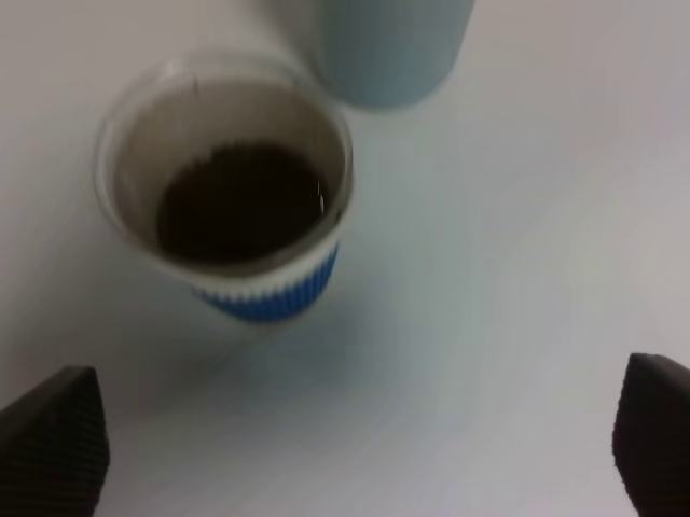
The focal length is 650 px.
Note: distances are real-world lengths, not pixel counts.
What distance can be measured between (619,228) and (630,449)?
16.3 cm

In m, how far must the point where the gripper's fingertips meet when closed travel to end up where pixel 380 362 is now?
0.12

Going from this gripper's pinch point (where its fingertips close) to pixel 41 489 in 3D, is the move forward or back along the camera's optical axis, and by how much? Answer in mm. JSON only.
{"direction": "back", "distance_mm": 24}

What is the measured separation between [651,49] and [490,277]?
139mm

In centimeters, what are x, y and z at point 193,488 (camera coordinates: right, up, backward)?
(-5.1, -7.7, -22.4)

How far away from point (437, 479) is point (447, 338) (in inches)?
1.99

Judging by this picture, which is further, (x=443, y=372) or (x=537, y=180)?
(x=537, y=180)

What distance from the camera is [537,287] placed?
0.826 ft

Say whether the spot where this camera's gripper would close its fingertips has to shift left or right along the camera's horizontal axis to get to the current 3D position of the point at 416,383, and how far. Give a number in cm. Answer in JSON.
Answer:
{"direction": "right", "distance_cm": 2.2}

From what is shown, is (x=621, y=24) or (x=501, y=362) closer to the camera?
(x=501, y=362)

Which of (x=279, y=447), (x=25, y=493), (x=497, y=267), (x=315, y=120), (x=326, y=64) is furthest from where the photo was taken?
(x=326, y=64)

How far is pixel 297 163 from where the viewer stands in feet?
0.65

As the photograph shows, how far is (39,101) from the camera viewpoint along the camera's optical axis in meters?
0.29

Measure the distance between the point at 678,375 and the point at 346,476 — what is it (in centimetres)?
13.9

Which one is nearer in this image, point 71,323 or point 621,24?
point 71,323

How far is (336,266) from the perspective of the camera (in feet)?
0.84

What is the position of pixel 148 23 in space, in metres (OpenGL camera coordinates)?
(-0.090, 0.112, -0.305)

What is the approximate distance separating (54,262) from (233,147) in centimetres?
10.3

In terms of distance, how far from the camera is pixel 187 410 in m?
0.23

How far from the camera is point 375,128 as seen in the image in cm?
28.2

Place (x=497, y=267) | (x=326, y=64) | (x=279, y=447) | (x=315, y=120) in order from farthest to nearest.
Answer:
(x=326, y=64)
(x=497, y=267)
(x=279, y=447)
(x=315, y=120)

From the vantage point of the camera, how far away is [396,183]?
0.888 ft

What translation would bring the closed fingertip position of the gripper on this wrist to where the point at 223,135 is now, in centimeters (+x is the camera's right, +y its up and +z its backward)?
(-4.2, 7.0, -8.2)

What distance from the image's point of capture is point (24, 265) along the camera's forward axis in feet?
0.84

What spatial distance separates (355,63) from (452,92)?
1.82 inches

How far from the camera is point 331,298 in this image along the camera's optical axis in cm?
25.1

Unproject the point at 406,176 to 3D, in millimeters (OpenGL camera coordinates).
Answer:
(27, 36, -272)
